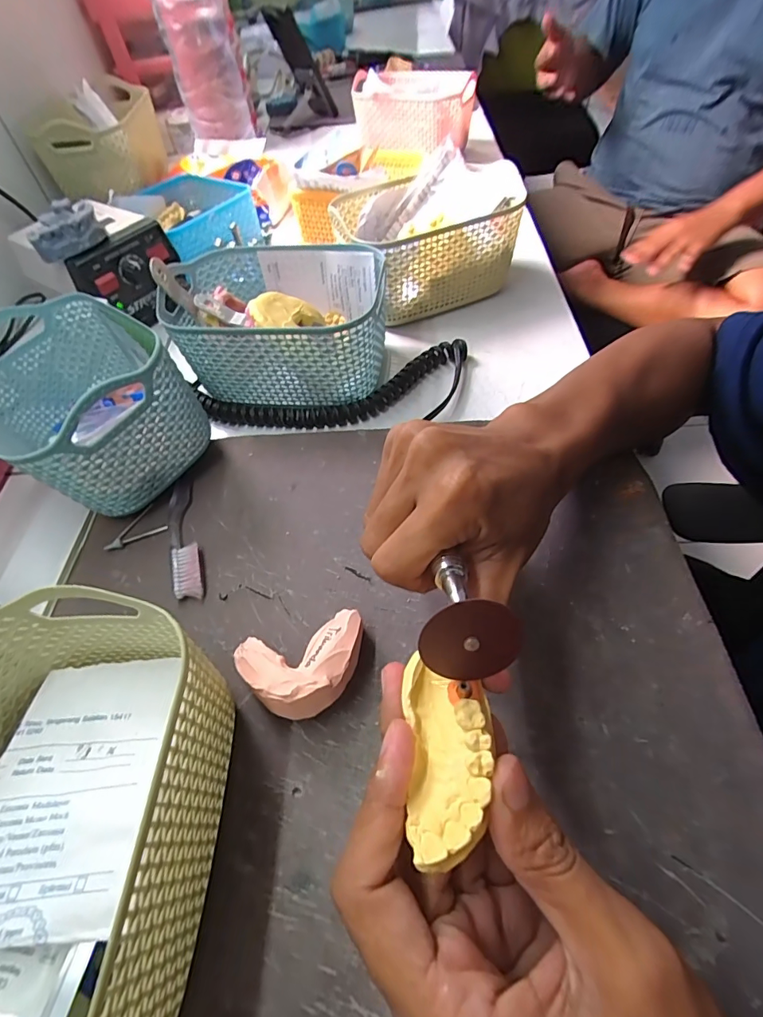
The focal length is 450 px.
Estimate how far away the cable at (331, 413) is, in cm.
37.7
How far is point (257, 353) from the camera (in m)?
0.337
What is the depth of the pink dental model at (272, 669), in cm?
23.9
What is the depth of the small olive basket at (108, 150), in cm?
57.7
